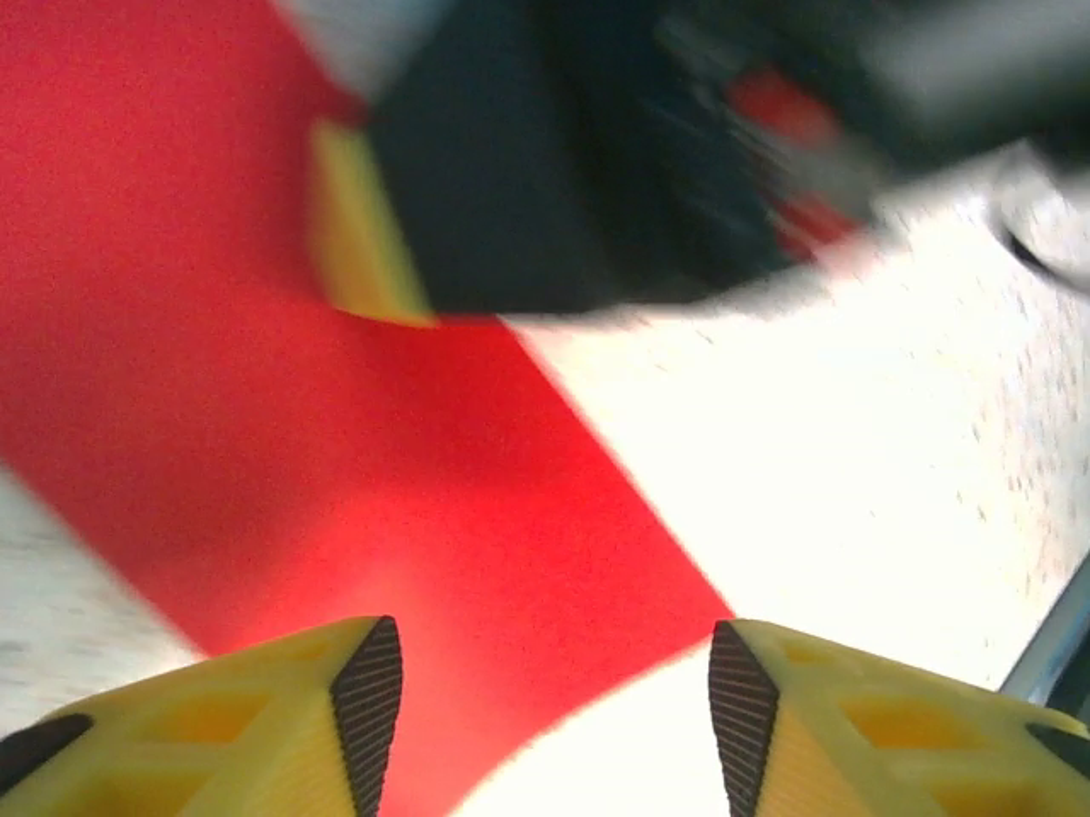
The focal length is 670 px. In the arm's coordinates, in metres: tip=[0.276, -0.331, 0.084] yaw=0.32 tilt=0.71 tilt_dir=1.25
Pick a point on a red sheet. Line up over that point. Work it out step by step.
Red sheet: at (285, 463)
Going straight down, the gripper lands at: (417, 571)
Error right in the picture ≈ -0.030 m
Error up in the picture ≈ 0.026 m
Picture right, in the arm's axes = (cos(yaw), sin(yaw)) = (cos(0.32), sin(0.32)) = (0.949, 0.315)
Picture up, in the arm's axes = (-sin(yaw), cos(yaw)) = (-0.315, 0.949)
Move = error right * picture right + error up * picture up = -0.030 * (0.949, 0.315) + 0.026 * (-0.315, 0.949) = (-0.037, 0.015) m
New position = tip + move = (0.276, -0.331) + (-0.037, 0.015) = (0.239, -0.316) m
Length of the move = sqrt((-0.037)^2 + 0.015^2) = 0.040 m
Lined up already (within 0.02 m)? 0.040 >= 0.02, so no
